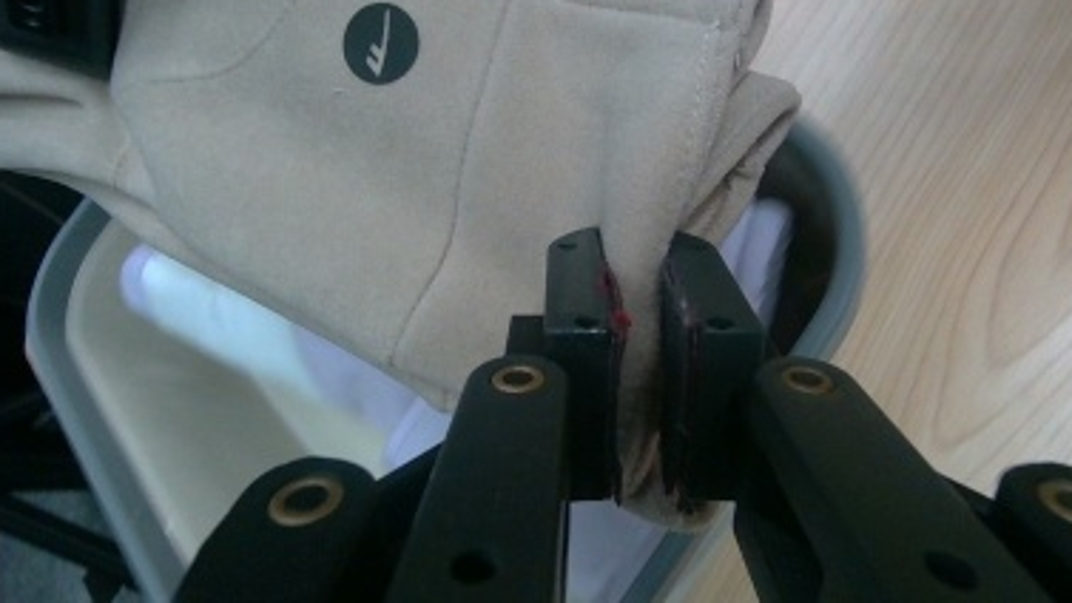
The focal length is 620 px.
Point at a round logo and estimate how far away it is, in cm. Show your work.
Location: (382, 29)
Opposite edges: (382, 4), (382, 83)
Span in the image = 83 - 4 = 79 px
Actual span ~ 2.0 cm
Depth = focal length * actual span / span in the image = 620 * 2.0 / 79 = 15.7 cm
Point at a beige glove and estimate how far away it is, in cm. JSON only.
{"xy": [356, 166], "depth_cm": 15.7}
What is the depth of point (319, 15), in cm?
15.9
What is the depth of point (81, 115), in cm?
18.0
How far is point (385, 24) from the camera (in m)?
0.151
